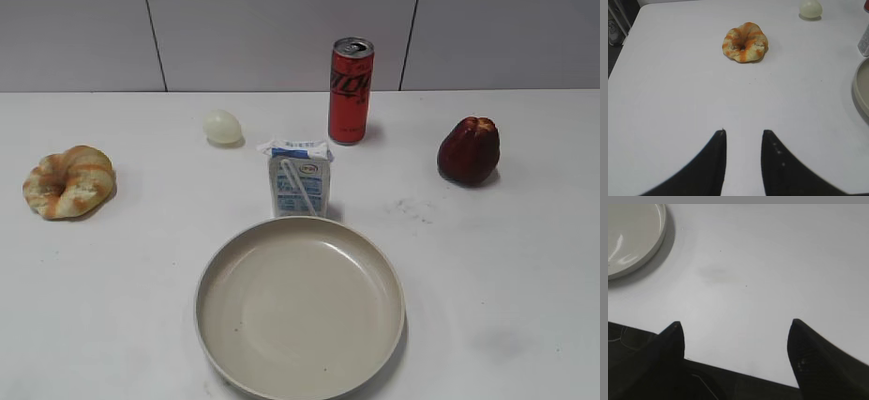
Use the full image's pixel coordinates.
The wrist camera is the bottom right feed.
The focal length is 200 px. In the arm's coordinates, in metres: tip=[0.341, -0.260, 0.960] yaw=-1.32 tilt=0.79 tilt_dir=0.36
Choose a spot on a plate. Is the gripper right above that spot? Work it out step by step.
Plate: at (632, 240)
Where the gripper would land: (748, 355)
Gap right in the picture ≈ -0.189 m
Gap up in the picture ≈ 0.189 m
Picture right, in the arm's axes = (cos(yaw), sin(yaw)) = (cos(-1.32), sin(-1.32)) = (0.248, -0.969)
Picture up, in the arm's axes = (-sin(yaw), cos(yaw)) = (0.969, 0.248)
Move = gap right × picture right + gap up × picture up = -0.189 × (0.248, -0.969) + 0.189 × (0.969, 0.248) = (0.136, 0.230) m
New position = tip + move = (0.341, -0.260) + (0.136, 0.230) = (0.477, -0.030) m
Length of the move = √(0.136² + 0.230²) = 0.267 m
Lined up (within 0.02 m)? 0.267 ≥ 0.02, so no
